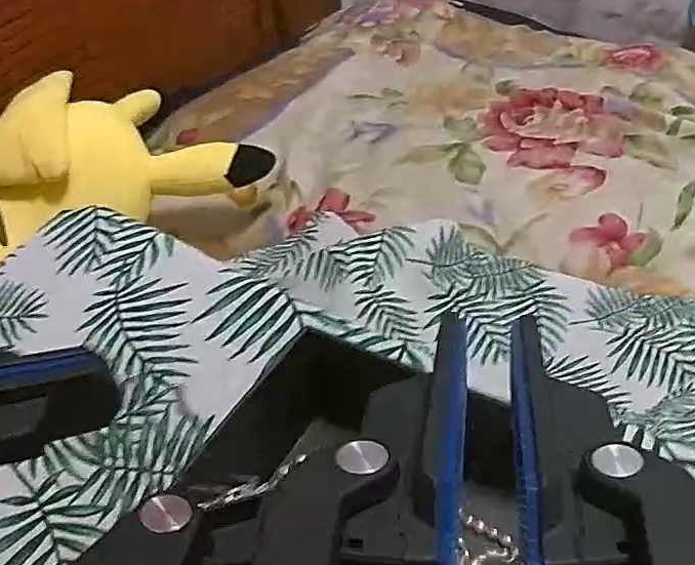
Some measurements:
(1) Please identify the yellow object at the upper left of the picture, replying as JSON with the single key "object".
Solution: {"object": "plush toy"}
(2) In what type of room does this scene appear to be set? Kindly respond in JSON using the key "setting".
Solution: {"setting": "bedroom"}
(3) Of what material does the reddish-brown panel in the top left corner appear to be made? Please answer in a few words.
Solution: Polished or varnished wood
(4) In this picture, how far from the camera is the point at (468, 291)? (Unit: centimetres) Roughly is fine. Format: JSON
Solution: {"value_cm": 73}
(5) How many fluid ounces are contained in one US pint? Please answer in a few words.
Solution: 16 US fluid ounces
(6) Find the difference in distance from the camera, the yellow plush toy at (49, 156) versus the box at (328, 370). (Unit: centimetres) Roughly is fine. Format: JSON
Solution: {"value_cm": 38}
